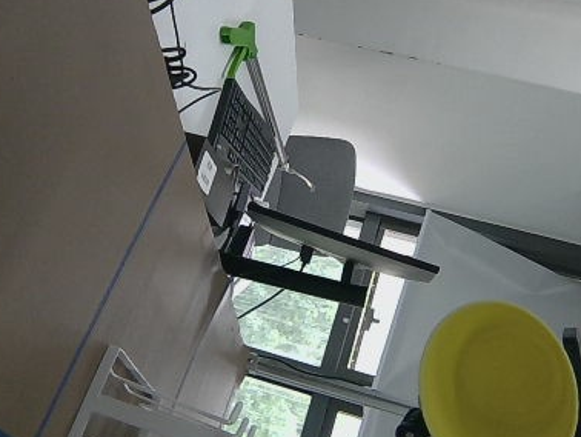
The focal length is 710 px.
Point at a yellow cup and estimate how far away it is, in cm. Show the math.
Location: (500, 402)
Edges: (420, 393), (577, 393)
Span in the image = 577 - 420 = 157 px
Real span ≈ 8.2 cm
Distance = focal length · real span / span in the image = 710 · 8.2 / 157 = 37.1 cm
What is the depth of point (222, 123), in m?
1.293
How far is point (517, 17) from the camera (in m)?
2.491
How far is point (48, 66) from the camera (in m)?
0.572
